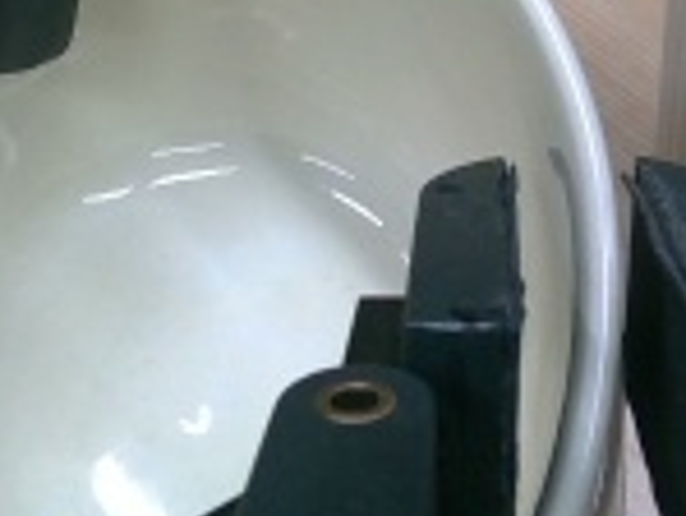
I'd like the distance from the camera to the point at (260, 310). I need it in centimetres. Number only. 16.1
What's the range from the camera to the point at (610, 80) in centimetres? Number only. 24.1
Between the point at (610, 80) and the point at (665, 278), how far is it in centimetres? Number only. 17.6
